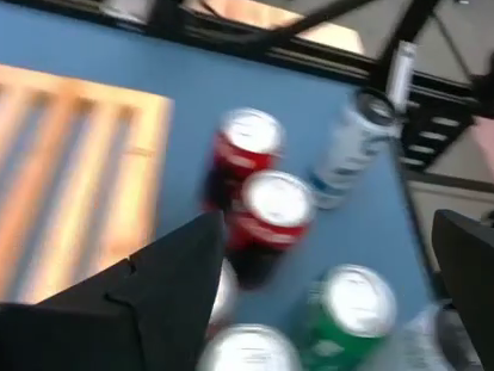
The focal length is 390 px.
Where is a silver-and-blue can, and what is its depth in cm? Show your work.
Position in the image: (363, 133)
Edge pixels: (330, 139), (371, 161)
Size in pixels = √((371 - 330)² + (161 - 139)²) = 47 px
Real size ≈ 5.0 cm
Depth = focal length × real size / size in pixels = 390 × 5.0 / 47 = 41.5 cm
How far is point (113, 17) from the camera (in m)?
0.560
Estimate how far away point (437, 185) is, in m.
2.023
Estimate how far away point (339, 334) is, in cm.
28.3
